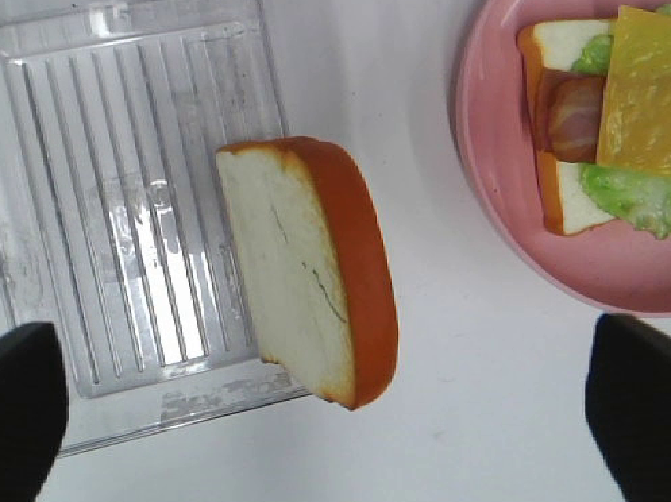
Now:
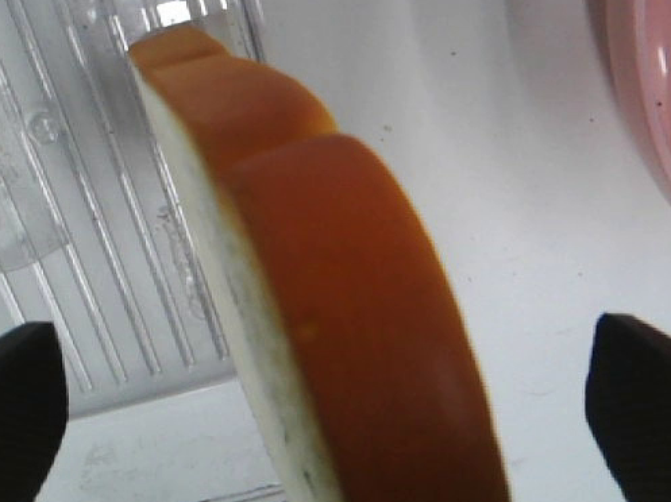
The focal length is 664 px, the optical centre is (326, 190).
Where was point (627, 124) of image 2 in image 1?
[482, 205]
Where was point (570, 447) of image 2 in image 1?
[472, 422]
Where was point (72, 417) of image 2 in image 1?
[151, 384]
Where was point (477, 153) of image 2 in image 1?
[400, 219]
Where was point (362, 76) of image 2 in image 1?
hidden
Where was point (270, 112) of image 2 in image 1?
[304, 137]
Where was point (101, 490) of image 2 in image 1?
[179, 405]
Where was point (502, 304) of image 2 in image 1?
[421, 315]
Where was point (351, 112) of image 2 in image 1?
hidden
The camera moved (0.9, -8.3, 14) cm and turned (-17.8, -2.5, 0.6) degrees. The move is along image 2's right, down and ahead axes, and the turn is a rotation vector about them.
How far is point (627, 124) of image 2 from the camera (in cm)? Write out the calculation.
Same point in image 1: (482, 205)
Lens distortion: small
Without the rotation = (482, 205) rotated by (17.8, 2.5, -0.6) degrees = (520, -10)
Shift in y = -10 − 124 = -134 px
Pixels from centre = -10 − 190 = -200 px
Depth = (focal length × move down − pixels from centre × move ahead) / shift = (664 × (-8.3) − (-200) × 14) / (-134) = (-5511.2 − (-2800)) / (-134) = -2711.2 / (-134) = 20.2 cm
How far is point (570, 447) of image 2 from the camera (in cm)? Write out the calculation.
Same point in image 1: (472, 422)
Lens distortion: small
Without the rotation = (472, 422) rotated by (17.8, 2.5, -0.6) degrees = (495, 207)
Shift in y = 207 − 447 = -240 px
Pixels from centre = 207 − 190 = 17 px
Depth = (focal length × move down − pixels from centre × move ahead) / shift = (664 × (-8.3) − 17 × 14) / (-240) = (-5511.2 − 238) / (-240) = -5749.2 / (-240) = 24.0 cm
